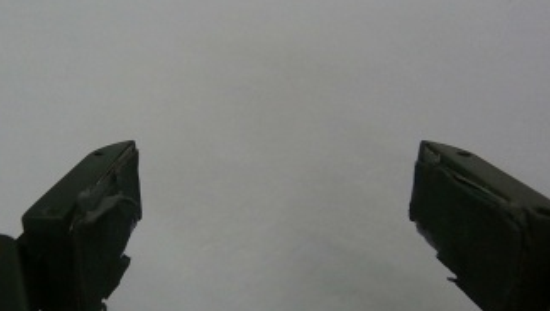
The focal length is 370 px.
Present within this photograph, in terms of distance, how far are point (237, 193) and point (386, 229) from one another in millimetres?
65

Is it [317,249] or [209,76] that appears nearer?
[317,249]

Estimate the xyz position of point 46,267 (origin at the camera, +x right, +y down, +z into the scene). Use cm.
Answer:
(-4.2, 2.1, 6.4)

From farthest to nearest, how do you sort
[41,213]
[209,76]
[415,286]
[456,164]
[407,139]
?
[209,76]
[407,139]
[415,286]
[456,164]
[41,213]

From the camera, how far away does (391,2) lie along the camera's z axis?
0.703 feet

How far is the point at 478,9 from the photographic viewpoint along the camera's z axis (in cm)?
20.6

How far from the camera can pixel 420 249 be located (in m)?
0.15

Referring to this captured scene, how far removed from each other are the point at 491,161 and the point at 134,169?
148mm

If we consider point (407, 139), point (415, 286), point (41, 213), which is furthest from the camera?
point (407, 139)

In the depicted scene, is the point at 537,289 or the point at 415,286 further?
the point at 415,286

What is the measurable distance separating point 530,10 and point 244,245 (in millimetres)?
192

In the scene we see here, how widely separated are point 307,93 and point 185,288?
0.357ft

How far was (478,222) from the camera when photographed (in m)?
0.08

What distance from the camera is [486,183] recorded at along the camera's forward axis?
3.05 inches

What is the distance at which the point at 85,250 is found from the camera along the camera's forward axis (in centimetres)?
6.7

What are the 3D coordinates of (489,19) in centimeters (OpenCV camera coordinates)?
(11.4, -7.3, 20.2)

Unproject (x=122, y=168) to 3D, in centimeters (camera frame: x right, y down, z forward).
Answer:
(-3.7, 0.3, 8.6)

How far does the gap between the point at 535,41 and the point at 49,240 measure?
0.23 meters

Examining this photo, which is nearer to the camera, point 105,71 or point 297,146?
point 297,146

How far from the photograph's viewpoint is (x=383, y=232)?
0.15 meters

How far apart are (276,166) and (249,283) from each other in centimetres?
5.3

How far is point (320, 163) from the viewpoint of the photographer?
0.17 meters

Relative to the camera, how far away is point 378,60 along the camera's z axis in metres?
0.20
